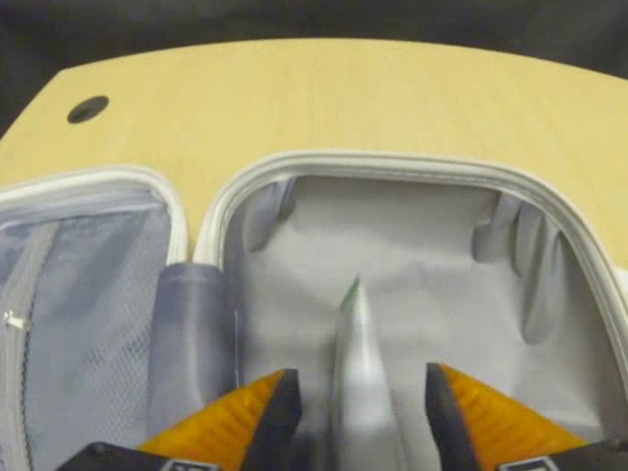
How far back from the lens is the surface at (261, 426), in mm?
96 mm from the camera.

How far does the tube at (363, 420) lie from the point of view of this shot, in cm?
It's about 12.2 cm away.

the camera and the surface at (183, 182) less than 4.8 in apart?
no

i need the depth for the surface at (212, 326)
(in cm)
14.7 cm, roughly.

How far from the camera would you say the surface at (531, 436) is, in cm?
Estimated at 7.2 cm.

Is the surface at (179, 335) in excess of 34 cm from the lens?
no

